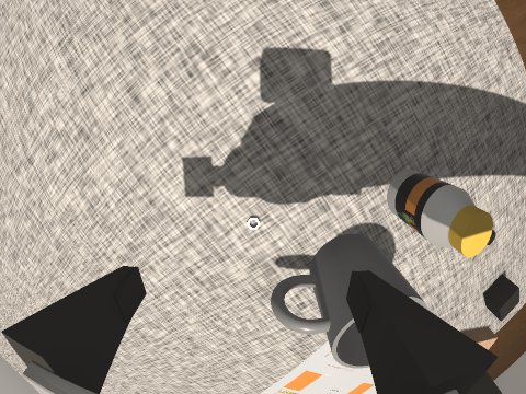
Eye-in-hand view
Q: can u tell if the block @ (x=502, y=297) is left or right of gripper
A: right
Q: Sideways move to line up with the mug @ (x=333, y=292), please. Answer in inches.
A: 2.1 right
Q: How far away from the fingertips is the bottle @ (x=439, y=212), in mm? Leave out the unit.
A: 126
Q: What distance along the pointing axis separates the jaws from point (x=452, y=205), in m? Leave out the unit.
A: 0.042
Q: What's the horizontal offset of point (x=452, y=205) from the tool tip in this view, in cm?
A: 12.3 right
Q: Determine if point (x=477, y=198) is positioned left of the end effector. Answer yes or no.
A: No
